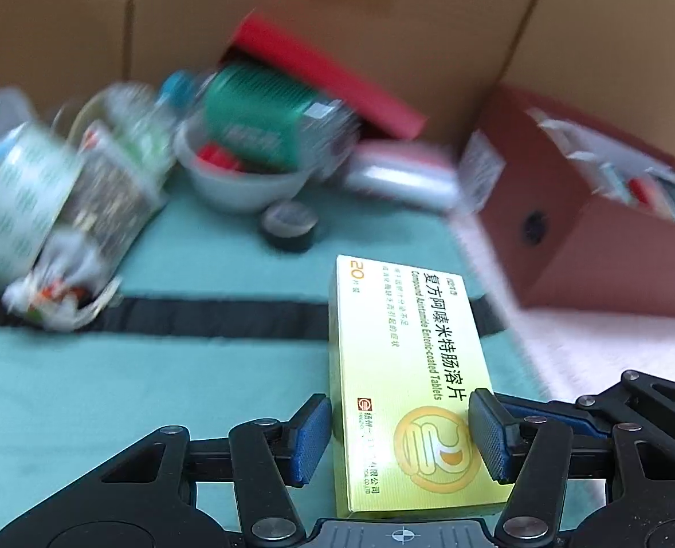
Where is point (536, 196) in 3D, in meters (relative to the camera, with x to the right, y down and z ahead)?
(0.139, -0.057, 0.278)

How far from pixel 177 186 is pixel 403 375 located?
256 millimetres

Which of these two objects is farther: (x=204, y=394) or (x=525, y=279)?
(x=525, y=279)

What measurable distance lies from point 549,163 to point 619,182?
0.191m

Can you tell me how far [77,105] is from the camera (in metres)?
0.283

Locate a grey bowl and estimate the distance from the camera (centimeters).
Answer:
(245,181), 27.9 centimeters

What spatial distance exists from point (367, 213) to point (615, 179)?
279 mm

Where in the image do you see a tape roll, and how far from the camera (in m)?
[290,224], 0.291 m

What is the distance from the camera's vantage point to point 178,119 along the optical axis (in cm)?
30.0

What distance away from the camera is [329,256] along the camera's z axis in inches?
11.76

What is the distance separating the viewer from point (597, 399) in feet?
0.516

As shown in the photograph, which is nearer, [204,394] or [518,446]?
[518,446]

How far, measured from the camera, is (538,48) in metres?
0.341

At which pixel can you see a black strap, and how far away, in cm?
(181, 313), 23.8 cm

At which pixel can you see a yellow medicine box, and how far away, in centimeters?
(411, 370), 15.4 centimeters

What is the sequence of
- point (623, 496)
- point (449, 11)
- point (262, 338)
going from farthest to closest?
point (449, 11) > point (262, 338) > point (623, 496)

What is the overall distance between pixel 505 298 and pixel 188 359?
8.76 inches

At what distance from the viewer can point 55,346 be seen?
0.200 metres

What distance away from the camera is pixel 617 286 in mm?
284

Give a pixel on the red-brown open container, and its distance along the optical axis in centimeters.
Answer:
(611, 255), 25.5 centimeters

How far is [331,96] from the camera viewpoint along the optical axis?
25.0 cm

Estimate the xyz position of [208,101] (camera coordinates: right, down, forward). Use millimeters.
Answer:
(-90, -116, 265)
